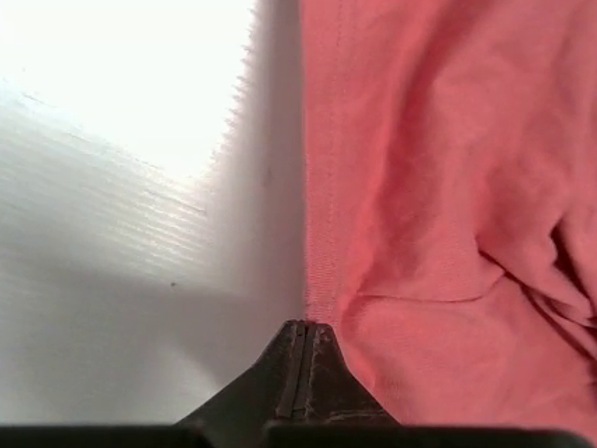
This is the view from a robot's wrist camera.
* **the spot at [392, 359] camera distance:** 213 millimeters
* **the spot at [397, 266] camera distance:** 207 millimeters
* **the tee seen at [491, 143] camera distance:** 216 millimeters
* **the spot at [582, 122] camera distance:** 219 millimeters
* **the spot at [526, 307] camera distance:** 240 millimeters
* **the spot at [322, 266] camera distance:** 193 millimeters
